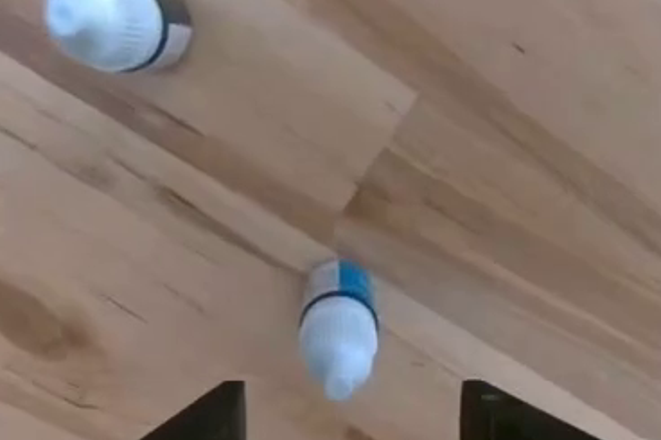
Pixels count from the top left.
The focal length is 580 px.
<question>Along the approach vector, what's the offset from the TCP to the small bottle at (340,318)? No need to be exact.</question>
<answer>2cm</answer>
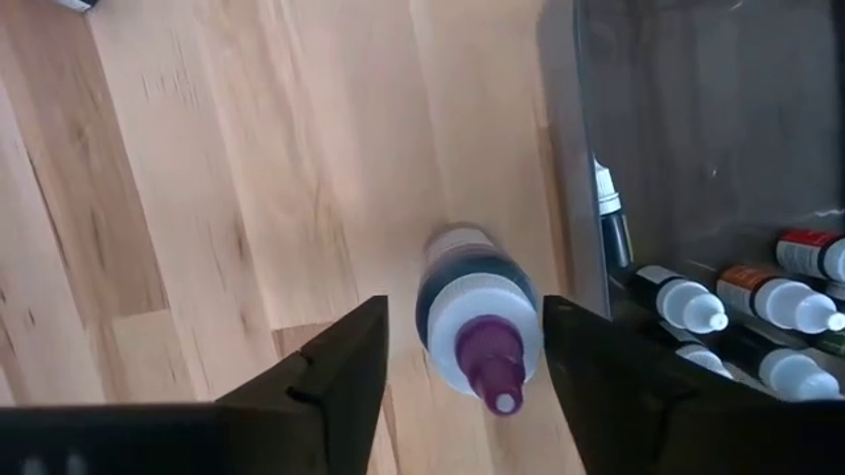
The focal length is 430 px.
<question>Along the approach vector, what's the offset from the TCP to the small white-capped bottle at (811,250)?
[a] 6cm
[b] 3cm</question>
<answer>[a]</answer>
